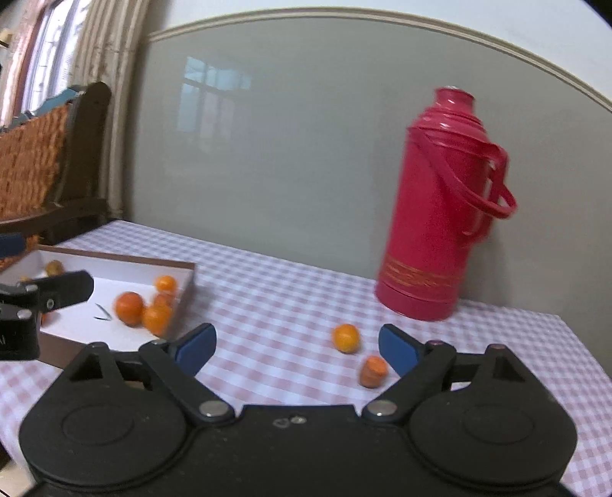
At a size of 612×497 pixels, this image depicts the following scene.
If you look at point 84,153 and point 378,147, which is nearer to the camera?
point 378,147

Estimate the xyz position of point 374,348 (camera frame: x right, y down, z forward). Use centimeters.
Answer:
(9.6, 11.3, 34.3)

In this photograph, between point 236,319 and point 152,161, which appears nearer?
point 236,319

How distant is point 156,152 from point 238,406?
674mm

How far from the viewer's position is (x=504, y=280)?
496mm

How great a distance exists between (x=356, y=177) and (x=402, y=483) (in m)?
0.55

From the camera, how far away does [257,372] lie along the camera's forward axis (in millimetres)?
281

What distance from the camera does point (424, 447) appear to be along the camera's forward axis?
42mm

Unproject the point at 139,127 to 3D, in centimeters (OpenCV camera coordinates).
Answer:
(-44.7, -36.9, 64.8)

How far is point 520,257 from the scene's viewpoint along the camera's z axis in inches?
18.60

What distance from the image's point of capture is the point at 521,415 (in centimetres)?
4.3

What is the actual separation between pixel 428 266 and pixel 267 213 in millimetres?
356

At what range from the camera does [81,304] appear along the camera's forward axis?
0.31 metres

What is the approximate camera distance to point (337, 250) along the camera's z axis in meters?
0.59

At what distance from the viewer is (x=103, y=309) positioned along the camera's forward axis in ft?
1.04

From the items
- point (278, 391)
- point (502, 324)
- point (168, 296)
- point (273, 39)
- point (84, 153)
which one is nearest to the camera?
point (278, 391)

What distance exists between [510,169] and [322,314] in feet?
1.53

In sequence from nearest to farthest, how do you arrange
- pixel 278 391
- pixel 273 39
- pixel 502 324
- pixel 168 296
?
pixel 278 391, pixel 168 296, pixel 502 324, pixel 273 39

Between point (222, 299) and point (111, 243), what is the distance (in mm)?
339

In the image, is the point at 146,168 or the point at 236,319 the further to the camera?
the point at 146,168

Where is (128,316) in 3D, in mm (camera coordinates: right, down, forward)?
(-204, 68, 294)

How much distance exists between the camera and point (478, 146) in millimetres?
325

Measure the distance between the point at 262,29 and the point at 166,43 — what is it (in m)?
0.29
